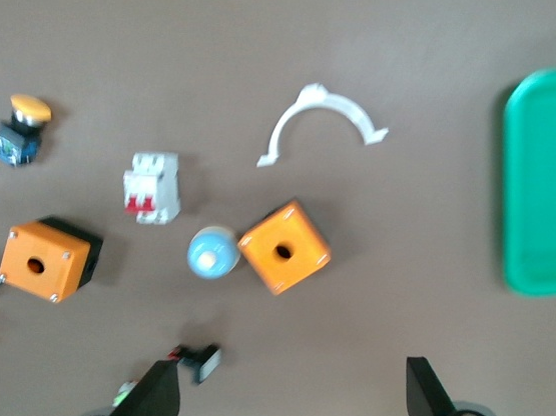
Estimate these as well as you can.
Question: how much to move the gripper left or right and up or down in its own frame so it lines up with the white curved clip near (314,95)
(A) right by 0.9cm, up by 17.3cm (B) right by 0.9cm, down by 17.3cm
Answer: A

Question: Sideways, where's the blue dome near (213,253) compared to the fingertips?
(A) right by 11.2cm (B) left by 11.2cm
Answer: B

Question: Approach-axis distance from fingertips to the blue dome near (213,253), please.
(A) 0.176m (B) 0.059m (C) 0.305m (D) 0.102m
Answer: C

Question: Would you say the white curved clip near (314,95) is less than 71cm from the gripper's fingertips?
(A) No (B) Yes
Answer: B

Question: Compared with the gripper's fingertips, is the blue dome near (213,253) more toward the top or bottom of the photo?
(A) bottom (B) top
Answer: B

